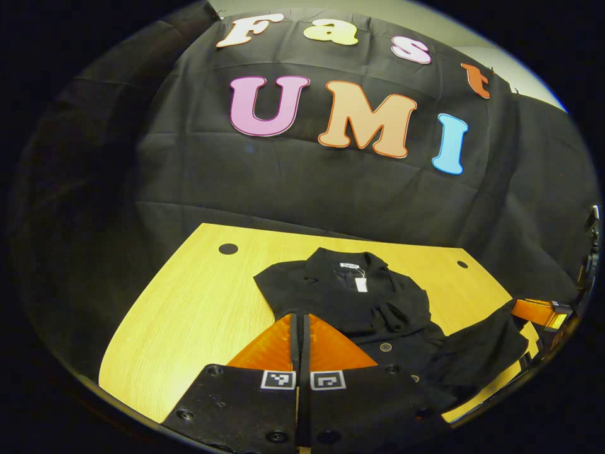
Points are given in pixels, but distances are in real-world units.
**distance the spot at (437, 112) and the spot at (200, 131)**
90.3 cm.

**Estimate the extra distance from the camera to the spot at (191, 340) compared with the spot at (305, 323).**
11.5 cm.

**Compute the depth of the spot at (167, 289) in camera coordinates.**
31.7 cm.

